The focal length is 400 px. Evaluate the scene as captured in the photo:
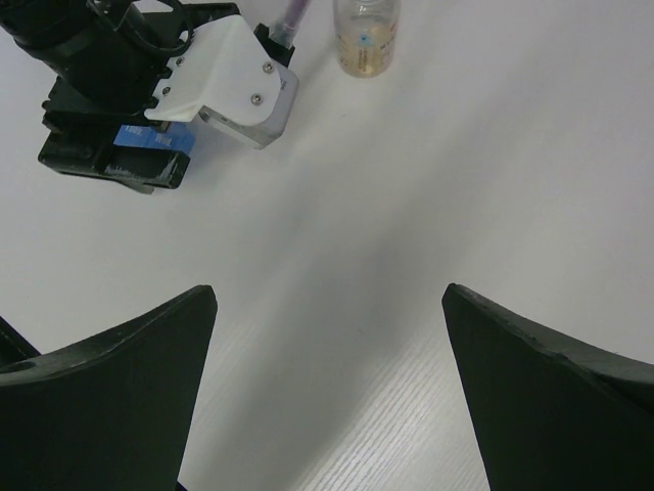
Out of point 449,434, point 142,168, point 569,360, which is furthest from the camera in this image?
point 449,434

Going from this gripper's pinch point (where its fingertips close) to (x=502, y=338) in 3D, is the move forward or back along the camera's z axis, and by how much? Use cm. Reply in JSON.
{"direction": "back", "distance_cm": 5.0}

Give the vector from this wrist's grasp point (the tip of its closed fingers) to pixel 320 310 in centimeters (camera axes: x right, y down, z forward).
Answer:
(-0.8, 3.3, 16.8)

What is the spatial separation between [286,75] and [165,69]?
0.226 ft

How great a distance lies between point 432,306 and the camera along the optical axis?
313mm

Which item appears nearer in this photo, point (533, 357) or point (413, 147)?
point (533, 357)

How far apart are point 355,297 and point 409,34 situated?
0.238 meters

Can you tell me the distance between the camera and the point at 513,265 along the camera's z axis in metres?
0.314

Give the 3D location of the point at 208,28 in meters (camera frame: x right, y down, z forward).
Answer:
(-0.064, -0.115, 0.206)

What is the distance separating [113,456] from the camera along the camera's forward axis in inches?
3.21

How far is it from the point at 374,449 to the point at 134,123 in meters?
0.275

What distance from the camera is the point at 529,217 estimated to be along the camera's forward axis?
0.319 meters

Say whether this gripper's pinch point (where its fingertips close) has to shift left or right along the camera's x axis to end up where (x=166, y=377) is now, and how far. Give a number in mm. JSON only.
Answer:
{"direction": "left", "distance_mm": 43}

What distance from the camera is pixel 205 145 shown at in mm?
348

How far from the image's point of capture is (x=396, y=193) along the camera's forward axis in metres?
0.330

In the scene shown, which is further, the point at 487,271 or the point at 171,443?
the point at 487,271

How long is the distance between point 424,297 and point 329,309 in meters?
0.075

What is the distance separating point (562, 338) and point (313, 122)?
292 millimetres

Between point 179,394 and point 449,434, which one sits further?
point 449,434

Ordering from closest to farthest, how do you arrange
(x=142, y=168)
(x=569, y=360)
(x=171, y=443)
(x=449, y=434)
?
1. (x=569, y=360)
2. (x=171, y=443)
3. (x=142, y=168)
4. (x=449, y=434)

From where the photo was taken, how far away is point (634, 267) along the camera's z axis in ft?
1.009

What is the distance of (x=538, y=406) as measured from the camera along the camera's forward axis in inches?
3.26

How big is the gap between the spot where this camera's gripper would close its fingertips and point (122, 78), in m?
0.170

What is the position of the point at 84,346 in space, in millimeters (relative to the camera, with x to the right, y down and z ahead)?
(-56, 22, 89)

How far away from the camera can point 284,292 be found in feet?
1.057

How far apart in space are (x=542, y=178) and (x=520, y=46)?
0.121 metres

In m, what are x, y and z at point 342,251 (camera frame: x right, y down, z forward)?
(0.009, 0.002, 0.325)
